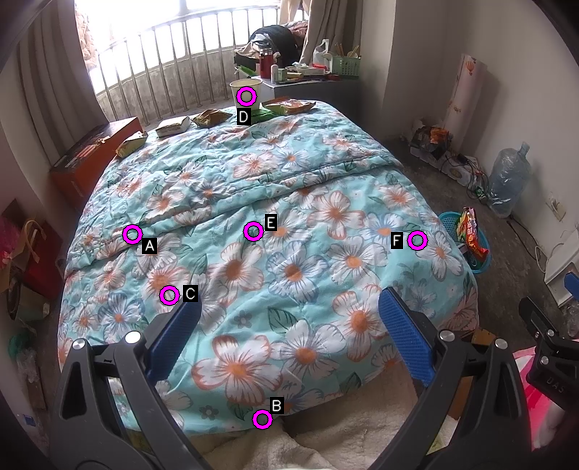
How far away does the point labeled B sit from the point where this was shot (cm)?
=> Roughly 15.4 cm.
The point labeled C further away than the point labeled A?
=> No.
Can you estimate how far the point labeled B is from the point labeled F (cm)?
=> Roughly 26.2 cm.
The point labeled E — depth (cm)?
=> Roughly 26.3 cm.
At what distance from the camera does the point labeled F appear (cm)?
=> Roughly 24.1 cm.
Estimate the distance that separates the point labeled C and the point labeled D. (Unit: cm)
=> Roughly 42.1 cm.
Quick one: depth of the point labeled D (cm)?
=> Roughly 41.8 cm.
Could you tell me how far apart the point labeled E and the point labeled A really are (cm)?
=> Roughly 17.9 cm.
